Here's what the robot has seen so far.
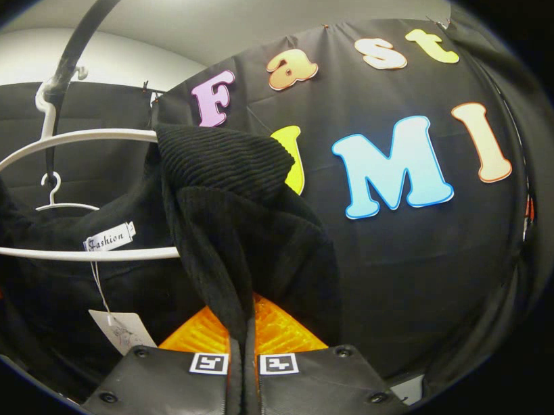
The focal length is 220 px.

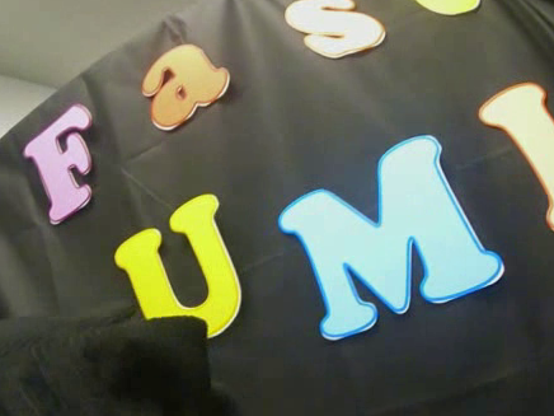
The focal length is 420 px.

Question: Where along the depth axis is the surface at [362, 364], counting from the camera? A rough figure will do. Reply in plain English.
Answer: Close to 67 cm.

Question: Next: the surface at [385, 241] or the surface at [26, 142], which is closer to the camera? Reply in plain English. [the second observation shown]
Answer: Going with the surface at [385, 241].

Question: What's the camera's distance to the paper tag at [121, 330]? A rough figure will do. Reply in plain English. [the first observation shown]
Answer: The depth is 11 cm.

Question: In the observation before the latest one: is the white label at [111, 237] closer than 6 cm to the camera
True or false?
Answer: false

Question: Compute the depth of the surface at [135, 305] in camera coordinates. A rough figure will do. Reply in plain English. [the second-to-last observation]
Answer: 12 cm, roughly.

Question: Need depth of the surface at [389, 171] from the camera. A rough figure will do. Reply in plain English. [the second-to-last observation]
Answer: It's 61 cm away.

